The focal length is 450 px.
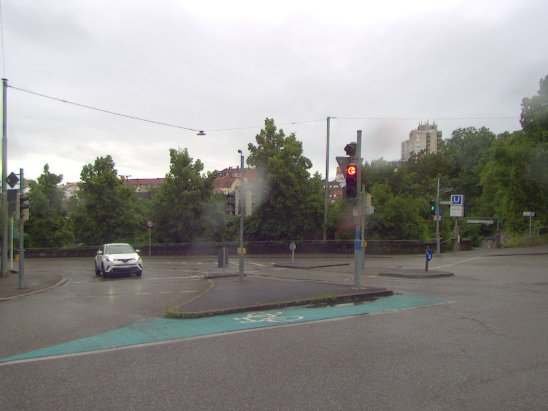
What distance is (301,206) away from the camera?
111 ft

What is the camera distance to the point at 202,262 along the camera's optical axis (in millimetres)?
24585

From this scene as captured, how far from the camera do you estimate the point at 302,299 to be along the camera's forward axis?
9.75m

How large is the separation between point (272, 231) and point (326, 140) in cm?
786

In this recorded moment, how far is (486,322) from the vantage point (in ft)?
25.4

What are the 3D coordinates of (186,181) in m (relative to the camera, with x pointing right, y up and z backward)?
(-7.96, 2.03, -39.61)

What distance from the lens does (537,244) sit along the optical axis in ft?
93.4

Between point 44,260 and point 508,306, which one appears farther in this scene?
point 44,260

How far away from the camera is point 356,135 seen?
1203 centimetres

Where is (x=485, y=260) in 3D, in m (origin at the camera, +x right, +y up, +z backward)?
(9.42, -2.41, -21.33)

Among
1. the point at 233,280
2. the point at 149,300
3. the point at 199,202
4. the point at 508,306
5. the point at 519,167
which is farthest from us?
the point at 199,202

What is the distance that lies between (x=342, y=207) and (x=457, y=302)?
21.4 meters

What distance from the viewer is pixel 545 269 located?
1658 cm

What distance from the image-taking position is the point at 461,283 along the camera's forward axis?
13155mm

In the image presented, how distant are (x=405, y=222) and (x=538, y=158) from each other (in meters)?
10.8

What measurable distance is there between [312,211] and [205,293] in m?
23.5

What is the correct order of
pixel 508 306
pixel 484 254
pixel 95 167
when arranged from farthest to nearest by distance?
pixel 95 167 > pixel 484 254 > pixel 508 306

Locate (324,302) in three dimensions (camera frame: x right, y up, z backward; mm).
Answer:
(1094, -2070, -9987)

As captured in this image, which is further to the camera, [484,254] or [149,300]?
[484,254]

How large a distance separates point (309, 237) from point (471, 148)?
60725mm

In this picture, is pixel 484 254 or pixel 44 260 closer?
pixel 484 254

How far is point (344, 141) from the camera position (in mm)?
11931

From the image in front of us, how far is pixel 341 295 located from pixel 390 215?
20915 millimetres
